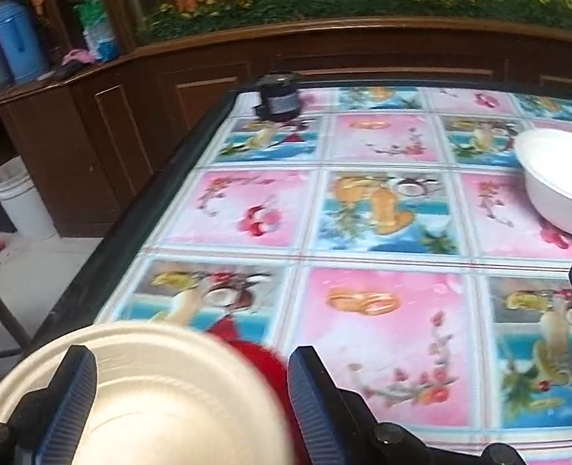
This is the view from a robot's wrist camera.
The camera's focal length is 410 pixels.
Q1. How far is the small dark jar at (278, 96) from me, looking through this camera, in centimetres?
A1. 51.7

Q2. Let me know how far beyond pixel (241, 440) pixel (134, 106) sits along the viewing direction. [centimetres]
A2. 116.1

Q3. i need the depth for pixel (273, 28)
[centimetres]
A3. 112.3

Q4. From where this photo was taken, how far away is pixel (134, 129), in centimetres?
A4. 136.5

Q5. Along the viewing direction, how far away is pixel (348, 52), in centimetres?
A5. 114.3

Q6. Estimate the camera's range to pixel (158, 29). [centimetres]
A6. 121.0

